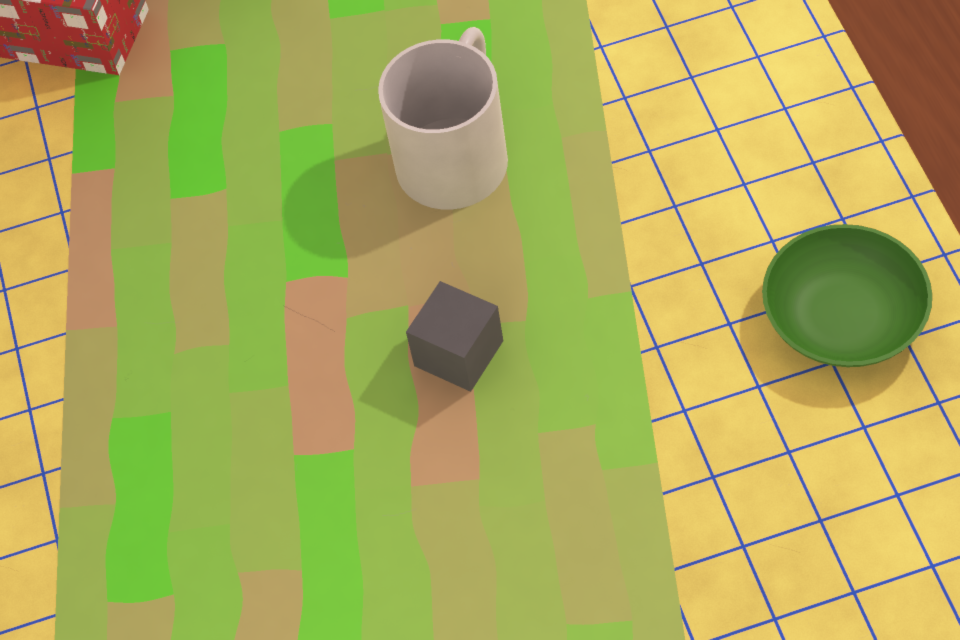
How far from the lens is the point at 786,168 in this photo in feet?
4.40

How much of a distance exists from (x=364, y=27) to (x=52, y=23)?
23.3 centimetres

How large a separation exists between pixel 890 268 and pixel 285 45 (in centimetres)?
49.1

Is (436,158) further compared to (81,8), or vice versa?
(81,8)

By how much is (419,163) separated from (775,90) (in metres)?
0.27

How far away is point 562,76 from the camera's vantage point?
55.30 inches

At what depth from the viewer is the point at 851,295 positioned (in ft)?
4.19

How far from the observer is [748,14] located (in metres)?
1.42

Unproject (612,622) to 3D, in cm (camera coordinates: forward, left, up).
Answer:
(117.3, -8.2, -18.8)

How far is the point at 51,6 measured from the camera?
4.563 ft

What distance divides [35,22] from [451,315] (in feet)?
1.36

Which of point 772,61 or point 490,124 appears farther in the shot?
point 772,61

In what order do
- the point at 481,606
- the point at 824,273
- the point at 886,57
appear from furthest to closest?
the point at 886,57, the point at 824,273, the point at 481,606

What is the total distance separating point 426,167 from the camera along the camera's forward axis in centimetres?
131.1

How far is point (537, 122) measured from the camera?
1.38m

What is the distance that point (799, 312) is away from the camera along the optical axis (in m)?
1.27

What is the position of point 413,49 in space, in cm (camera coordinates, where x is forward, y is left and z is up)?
(131.6, 4.6, 18.8)
